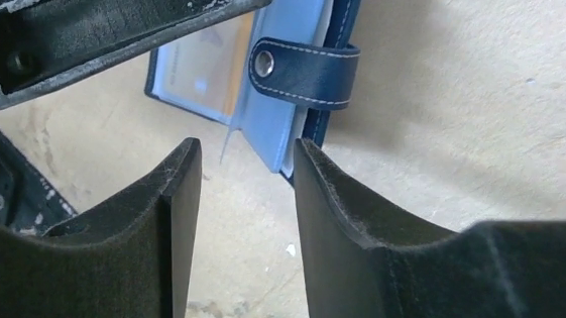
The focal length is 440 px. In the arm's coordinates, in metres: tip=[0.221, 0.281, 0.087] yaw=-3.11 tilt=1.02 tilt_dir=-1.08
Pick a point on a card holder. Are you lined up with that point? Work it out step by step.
Card holder: at (259, 72)
Where the gripper would land if lowered straight down: (341, 129)
Error right in the image ≈ -0.006 m
Error up in the image ≈ 0.026 m
Image right, in the arm's axes = (cos(yaw), sin(yaw)) = (cos(-3.11), sin(-3.11)) = (-1.000, -0.032)
Image up, in the arm's axes = (-sin(yaw), cos(yaw)) = (0.032, -1.000)
Move = error right · image right + error up · image up = -0.006 · (-1.000, -0.032) + 0.026 · (0.032, -1.000) = (0.007, -0.026) m
Target = tip + move = (0.221, 0.281) + (0.007, -0.026) = (0.228, 0.255) m
Distance to move = √(0.007² + (-0.026)²) = 0.027 m
Lined up (within 0.02 m)? 0.027 ≥ 0.02, so no
